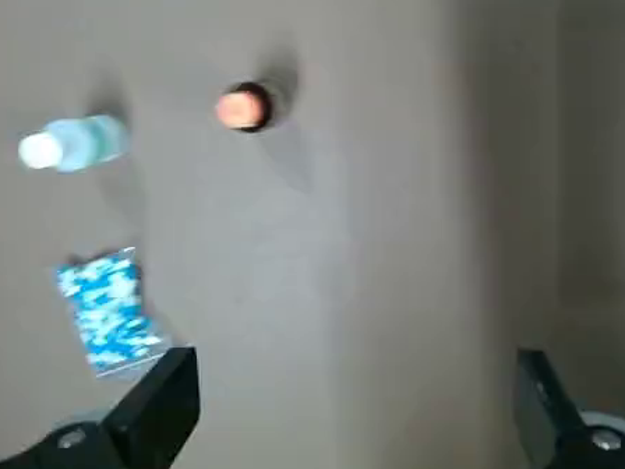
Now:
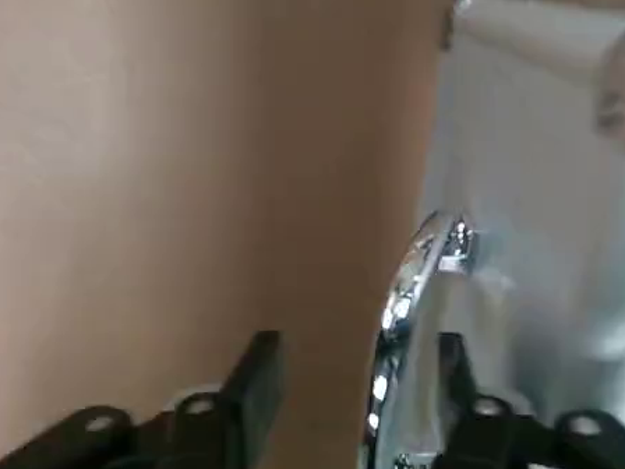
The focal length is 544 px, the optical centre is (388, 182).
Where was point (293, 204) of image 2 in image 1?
[607, 216]
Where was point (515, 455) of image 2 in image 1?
on the gripper
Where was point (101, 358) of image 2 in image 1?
[477, 347]
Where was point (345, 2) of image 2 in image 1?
out of view
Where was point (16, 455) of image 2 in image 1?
on the gripper
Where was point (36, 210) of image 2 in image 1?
[441, 241]
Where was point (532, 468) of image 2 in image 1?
on the gripper
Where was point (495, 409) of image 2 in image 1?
on the gripper
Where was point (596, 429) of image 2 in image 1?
on the gripper
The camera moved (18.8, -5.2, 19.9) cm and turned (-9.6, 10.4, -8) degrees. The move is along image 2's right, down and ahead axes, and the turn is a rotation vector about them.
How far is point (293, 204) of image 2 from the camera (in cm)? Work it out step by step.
Same point in image 1: (607, 216)
Lens distortion: small
Without the rotation = (607, 216) rotated by (9.6, -10.4, 8) degrees = (499, 147)
Disparity in x = 499 - 293 = 206 px
Pixels from centre = 499 - 388 = 111 px
Depth = (focal length · move right - pixels from centre · move ahead) / disparity = (544 · 18.8 - 111 · 19.9) / 206 = (10227.2 - 2208.9) / 206 = 8018.3 / 206 = 38.9 cm
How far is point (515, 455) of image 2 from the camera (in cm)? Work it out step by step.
Same point in image 1: it moves with the camera, so can't triangulate
Depth by eye ≈ 9.7 cm
